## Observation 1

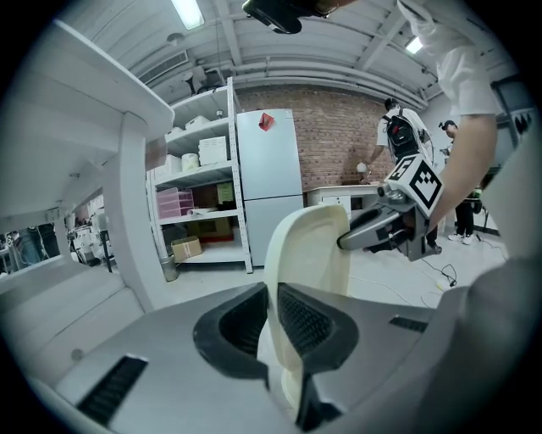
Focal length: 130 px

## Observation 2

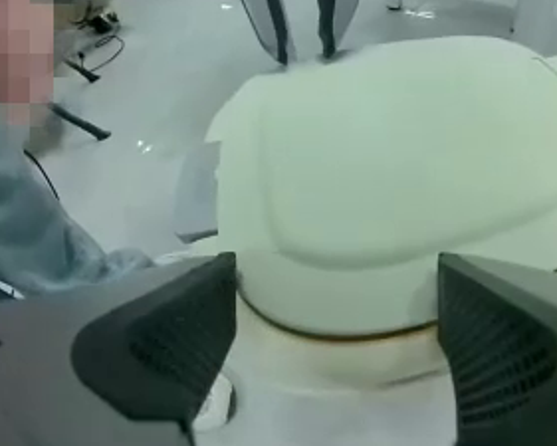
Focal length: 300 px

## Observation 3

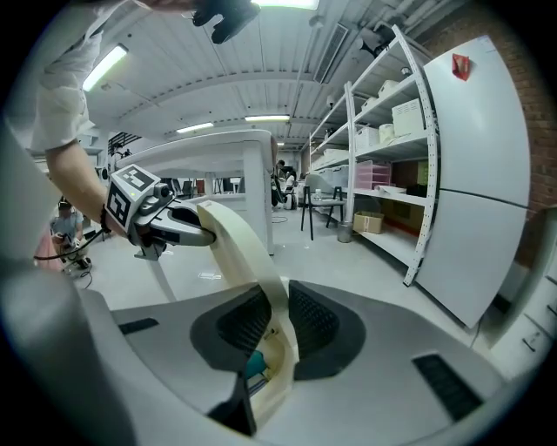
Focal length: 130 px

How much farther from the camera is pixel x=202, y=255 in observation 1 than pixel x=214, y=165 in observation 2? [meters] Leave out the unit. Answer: 1.04
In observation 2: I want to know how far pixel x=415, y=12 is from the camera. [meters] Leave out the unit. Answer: 0.90
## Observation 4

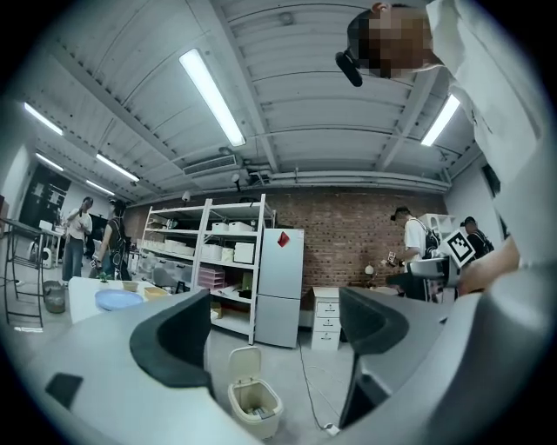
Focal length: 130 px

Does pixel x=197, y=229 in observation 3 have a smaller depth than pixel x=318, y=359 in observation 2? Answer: No
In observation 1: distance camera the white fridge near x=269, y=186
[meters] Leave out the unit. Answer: 1.10
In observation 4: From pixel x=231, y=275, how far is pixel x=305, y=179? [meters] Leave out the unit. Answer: 2.19
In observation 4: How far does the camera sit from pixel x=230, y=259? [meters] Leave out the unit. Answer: 1.76
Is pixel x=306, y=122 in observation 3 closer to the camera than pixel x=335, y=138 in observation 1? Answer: No
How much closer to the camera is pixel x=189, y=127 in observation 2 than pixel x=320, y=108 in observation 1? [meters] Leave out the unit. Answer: 0.67
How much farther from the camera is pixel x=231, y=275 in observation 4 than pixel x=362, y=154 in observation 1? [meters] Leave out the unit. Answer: 0.63
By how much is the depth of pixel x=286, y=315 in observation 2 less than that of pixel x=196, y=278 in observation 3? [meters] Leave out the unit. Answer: 0.75
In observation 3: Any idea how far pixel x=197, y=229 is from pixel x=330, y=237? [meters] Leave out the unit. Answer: 1.65
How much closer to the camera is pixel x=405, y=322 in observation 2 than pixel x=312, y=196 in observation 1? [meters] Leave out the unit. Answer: 1.30
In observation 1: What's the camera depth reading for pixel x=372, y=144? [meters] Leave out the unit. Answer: 1.59
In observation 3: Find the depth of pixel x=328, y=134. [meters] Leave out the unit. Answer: 2.13
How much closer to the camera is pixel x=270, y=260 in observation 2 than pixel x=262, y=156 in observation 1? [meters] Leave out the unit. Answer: 0.94
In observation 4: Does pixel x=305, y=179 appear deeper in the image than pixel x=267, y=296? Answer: Yes
